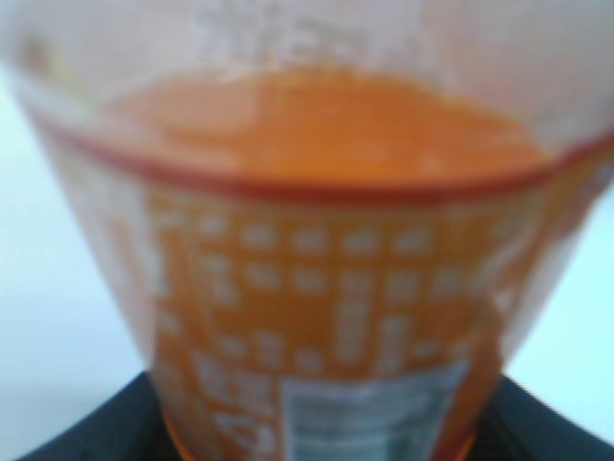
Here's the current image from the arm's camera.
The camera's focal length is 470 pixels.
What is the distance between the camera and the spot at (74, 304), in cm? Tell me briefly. The spot at (74, 304) sits 20.4 centimeters from the camera.
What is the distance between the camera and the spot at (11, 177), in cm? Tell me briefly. The spot at (11, 177) sits 26.4 centimeters from the camera.
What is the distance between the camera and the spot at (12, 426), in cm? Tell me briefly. The spot at (12, 426) sits 16.6 centimeters from the camera.
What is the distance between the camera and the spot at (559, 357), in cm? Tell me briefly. The spot at (559, 357) sits 17.9 centimeters from the camera.
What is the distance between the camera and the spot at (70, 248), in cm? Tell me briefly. The spot at (70, 248) sits 23.0 centimeters from the camera.
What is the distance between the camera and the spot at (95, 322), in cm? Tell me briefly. The spot at (95, 322) sits 19.7 centimeters from the camera.
